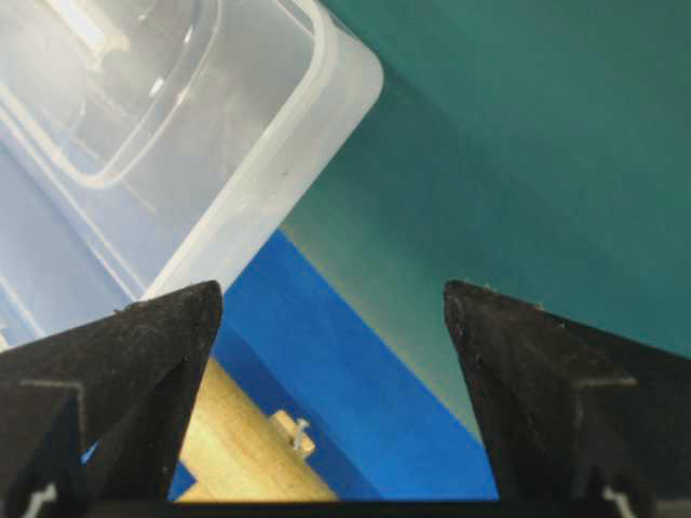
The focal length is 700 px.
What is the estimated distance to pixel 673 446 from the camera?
0.077m

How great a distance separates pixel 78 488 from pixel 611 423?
68 mm

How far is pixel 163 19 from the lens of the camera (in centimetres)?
34.6

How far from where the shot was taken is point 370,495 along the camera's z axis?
347 mm

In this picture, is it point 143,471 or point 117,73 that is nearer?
point 143,471

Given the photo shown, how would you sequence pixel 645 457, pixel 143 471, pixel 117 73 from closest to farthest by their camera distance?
pixel 645 457
pixel 143 471
pixel 117 73

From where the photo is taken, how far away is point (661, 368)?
0.305 feet

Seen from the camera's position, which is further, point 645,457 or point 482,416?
point 482,416

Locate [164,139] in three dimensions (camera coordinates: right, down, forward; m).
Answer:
(-0.091, -0.066, 0.360)

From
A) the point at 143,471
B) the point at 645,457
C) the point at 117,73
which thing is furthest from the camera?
the point at 117,73

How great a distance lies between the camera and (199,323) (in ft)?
0.455

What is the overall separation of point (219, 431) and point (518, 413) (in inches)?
7.80

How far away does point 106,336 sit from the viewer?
11.3 centimetres

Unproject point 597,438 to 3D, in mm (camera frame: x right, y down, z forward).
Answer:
(31, 21, 85)

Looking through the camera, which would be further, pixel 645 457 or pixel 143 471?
pixel 143 471

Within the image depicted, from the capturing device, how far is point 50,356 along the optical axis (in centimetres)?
10.2

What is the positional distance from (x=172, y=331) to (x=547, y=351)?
6.4 centimetres

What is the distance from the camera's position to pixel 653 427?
7.9 cm

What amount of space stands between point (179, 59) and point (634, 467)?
12.63 inches

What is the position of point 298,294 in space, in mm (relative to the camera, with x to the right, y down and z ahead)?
(-24, 14, 388)

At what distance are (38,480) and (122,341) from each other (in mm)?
32

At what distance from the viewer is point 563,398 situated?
95 mm
